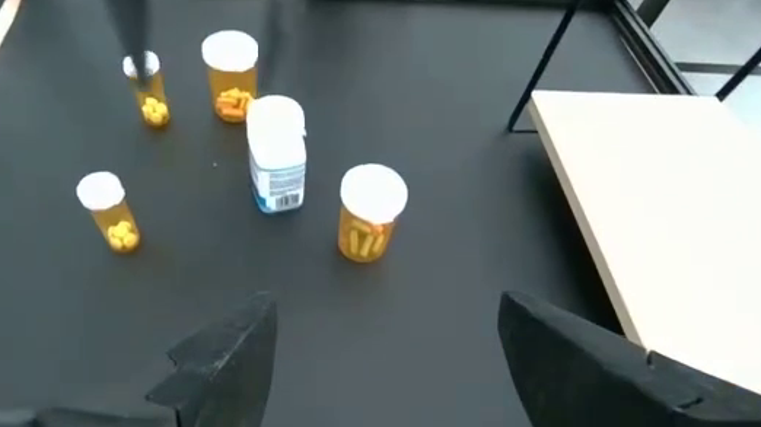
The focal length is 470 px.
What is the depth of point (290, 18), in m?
0.533
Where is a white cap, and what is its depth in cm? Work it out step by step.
Position in the image: (228, 48)
Edges: (201, 51), (257, 51)
Size in the image = 257 − 201 = 56 px
True size ≈ 4.6 cm
Distance from the camera = focal length × true size ÷ size in the image = 470 × 4.6 ÷ 56 = 38.6 cm
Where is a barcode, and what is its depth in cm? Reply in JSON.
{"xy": [286, 201], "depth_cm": 37.4}
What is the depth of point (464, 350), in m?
0.335
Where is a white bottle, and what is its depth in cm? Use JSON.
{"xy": [276, 131], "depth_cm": 32.3}
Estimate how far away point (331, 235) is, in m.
0.378
